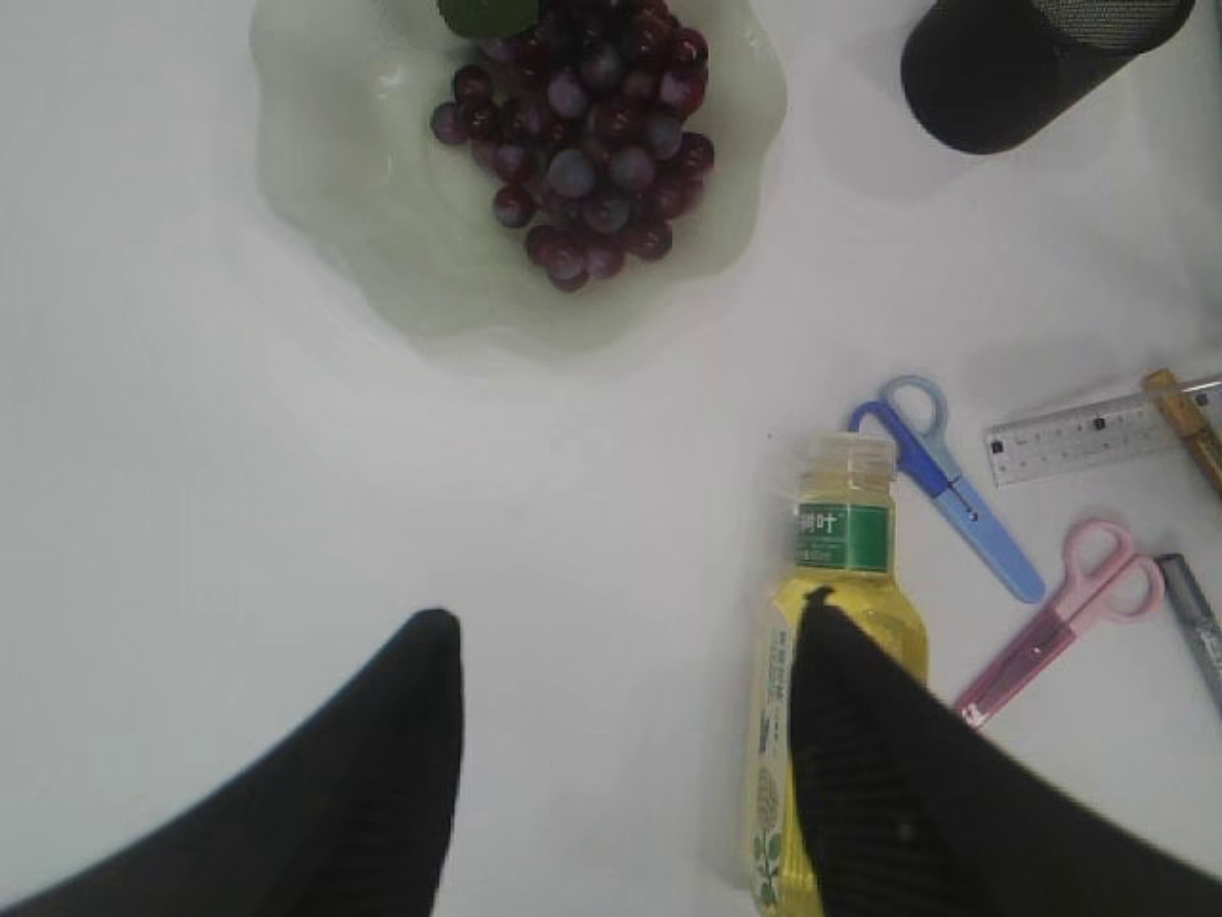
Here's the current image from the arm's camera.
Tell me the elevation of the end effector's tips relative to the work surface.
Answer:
I'd estimate 0.312m.
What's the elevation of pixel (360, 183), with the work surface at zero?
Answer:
It's 0.027m up.
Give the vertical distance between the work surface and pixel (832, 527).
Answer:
Its height is 0.046m.
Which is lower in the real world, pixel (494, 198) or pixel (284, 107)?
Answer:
Pixel (494, 198) is lower.
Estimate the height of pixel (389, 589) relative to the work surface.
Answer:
Its height is 0.000m.
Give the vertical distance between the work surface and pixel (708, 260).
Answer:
It's 0.053m up.
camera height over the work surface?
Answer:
It's 0.434m up.
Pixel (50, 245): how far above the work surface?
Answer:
Its height is 0.000m.
